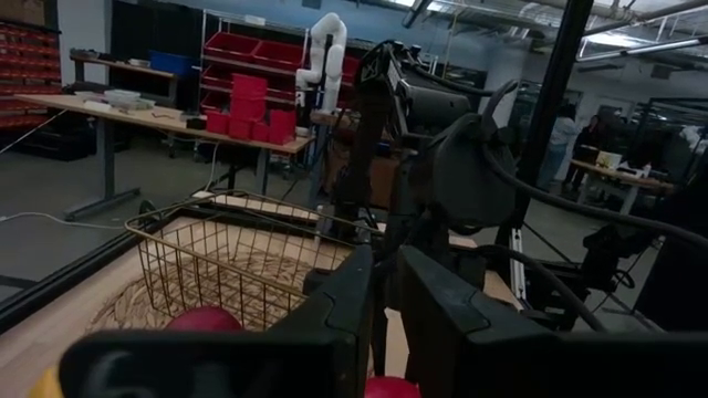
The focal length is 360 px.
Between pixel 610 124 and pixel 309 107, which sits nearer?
pixel 309 107

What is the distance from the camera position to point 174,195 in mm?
3016

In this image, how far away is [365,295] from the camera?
0.074 m

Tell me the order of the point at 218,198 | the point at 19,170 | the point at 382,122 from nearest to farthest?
the point at 382,122 < the point at 218,198 < the point at 19,170

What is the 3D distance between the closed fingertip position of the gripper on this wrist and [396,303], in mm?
217

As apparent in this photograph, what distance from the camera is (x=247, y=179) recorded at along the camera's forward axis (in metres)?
3.247

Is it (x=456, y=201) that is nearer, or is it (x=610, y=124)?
(x=456, y=201)

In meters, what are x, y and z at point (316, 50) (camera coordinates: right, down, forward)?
(-0.265, -1.028, 2.413)

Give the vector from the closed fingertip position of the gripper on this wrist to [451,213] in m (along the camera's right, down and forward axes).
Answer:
(0.054, -0.011, 0.132)

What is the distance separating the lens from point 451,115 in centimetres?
33.2

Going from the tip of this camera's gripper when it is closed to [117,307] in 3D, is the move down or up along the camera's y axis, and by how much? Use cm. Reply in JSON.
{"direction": "down", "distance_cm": 11.8}

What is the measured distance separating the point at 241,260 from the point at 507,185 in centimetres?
51.2

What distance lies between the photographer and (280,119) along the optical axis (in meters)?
2.216

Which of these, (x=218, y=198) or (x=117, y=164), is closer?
(x=218, y=198)

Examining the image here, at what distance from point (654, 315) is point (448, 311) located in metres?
3.276

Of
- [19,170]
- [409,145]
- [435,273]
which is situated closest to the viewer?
[435,273]

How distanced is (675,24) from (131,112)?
5.851m

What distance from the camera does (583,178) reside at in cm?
492.6

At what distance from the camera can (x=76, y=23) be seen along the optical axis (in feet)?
12.823

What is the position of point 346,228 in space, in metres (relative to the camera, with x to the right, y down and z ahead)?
(-0.021, 0.058, 0.799)

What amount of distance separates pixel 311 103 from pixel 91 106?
1.399 m

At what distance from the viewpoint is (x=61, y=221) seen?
228.7 centimetres

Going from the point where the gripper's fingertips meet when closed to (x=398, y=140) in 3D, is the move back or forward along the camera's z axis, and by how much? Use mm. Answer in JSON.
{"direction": "forward", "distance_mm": 197}

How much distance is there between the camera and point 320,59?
242.4 cm

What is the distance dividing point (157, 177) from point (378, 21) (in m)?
3.468

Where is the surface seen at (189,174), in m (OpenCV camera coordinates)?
(-1.705, -0.290, 3.658)

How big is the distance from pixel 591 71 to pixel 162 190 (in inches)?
219.99
